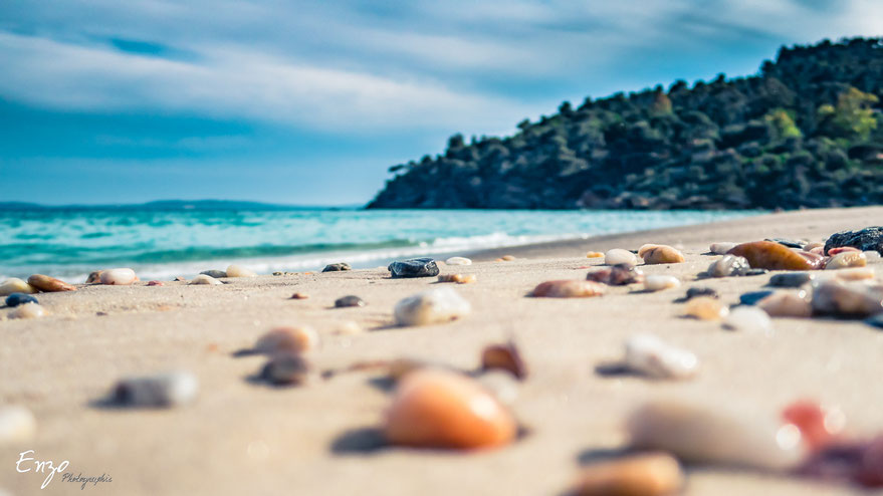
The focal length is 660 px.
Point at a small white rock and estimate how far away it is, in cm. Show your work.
Pixel: (431, 307)
Opposite edges: (394, 312), (468, 302)
Size in the image = √((468 − 394)² + (312 − 302)²) = 75 px
True size ≈ 3.5 cm
Distance from the camera = focal length × true size / size in the image = 660 × 3.5 / 75 = 30.8 cm
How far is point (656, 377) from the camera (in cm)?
21.5
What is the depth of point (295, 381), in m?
0.220
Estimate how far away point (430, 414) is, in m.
0.173
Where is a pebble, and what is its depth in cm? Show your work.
Pixel: (715, 435)
Opposite edges: (629, 421), (804, 449)
Size in the image = √((804 − 629)² + (449 − 421)²) = 177 px
True size ≈ 4.3 cm
Distance from the camera = focal length × true size / size in the image = 660 × 4.3 / 177 = 16.0 cm
